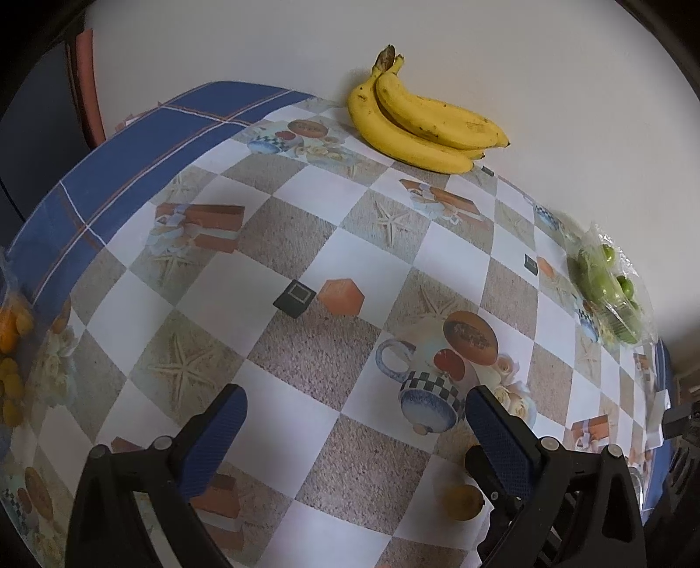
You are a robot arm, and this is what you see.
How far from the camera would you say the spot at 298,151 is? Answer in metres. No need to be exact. The camera is 0.25 m from the spot at 298,151.
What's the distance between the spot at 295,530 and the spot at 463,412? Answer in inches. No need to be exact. Straight line: 5 in.
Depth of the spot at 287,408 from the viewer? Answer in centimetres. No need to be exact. Looks like 15 cm.
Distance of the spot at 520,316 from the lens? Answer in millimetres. I'd say 212 mm.
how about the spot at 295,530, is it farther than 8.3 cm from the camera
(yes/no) yes
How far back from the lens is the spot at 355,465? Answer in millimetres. 140 mm from the camera.
